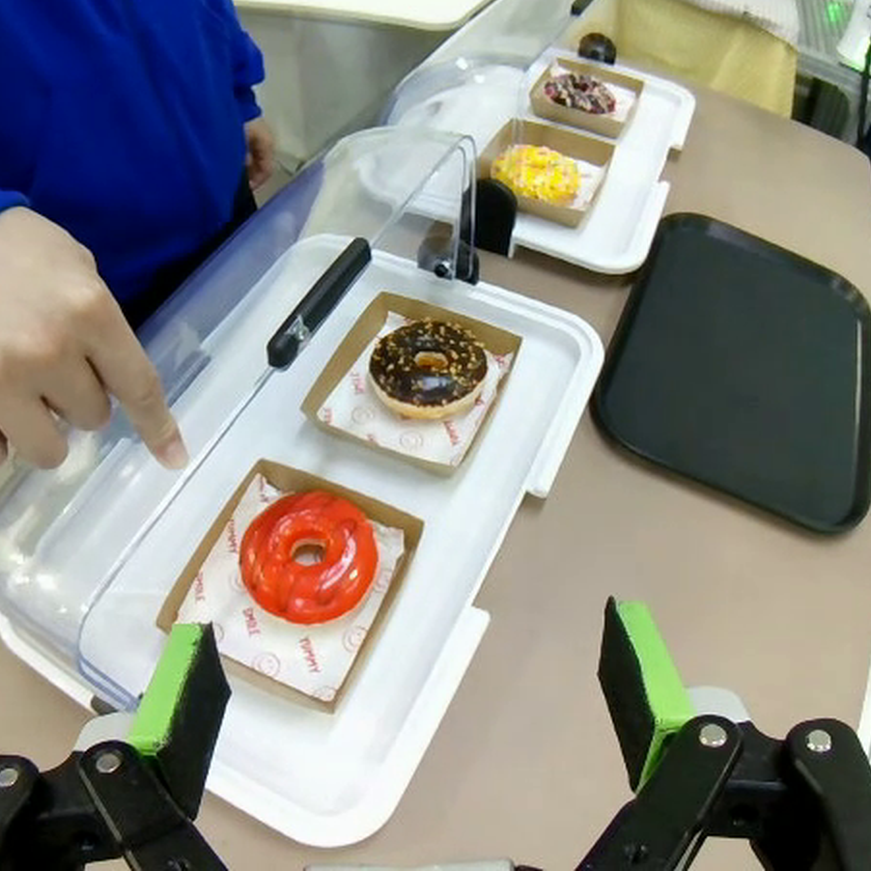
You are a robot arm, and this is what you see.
Prompt: How wide is the donut @ (x=300, y=591), for grasping purposes?
Response: 8.8 cm.

